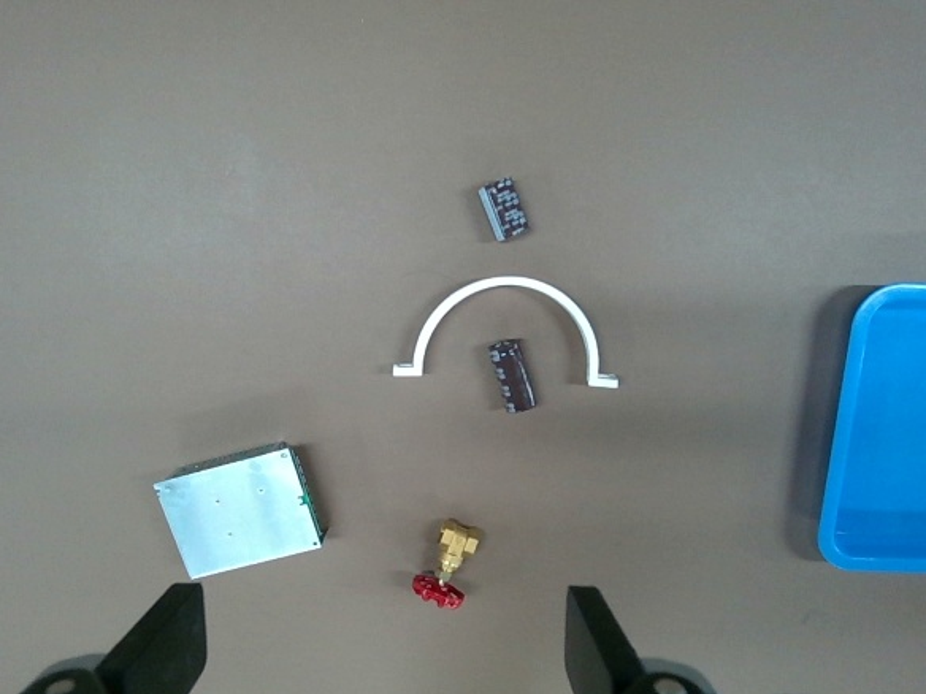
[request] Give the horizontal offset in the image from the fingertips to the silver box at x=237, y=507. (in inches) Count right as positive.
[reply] -6.3
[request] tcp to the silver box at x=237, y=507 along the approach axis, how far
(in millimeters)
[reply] 384
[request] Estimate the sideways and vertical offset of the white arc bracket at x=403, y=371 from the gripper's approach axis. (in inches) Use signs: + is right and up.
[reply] (-0.3, 1.7)
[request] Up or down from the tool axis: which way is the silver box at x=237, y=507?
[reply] down
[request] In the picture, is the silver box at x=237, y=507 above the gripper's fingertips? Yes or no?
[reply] yes
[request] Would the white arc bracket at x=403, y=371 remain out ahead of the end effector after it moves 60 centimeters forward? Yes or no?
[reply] no
